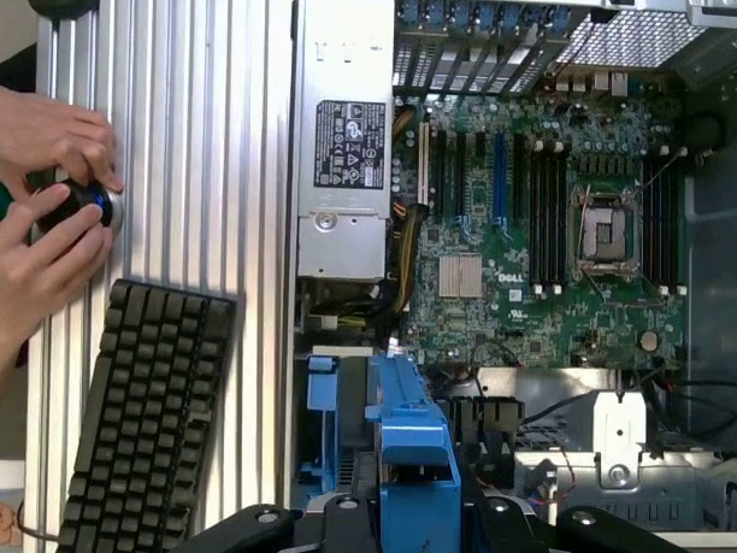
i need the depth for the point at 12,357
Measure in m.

0.46 metres.

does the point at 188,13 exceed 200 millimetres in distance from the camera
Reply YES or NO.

YES.

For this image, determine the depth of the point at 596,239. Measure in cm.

50 centimetres.

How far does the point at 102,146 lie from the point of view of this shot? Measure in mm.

466 millimetres.

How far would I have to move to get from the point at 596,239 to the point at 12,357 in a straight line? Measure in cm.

60 centimetres.

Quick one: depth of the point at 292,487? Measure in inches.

15 inches.

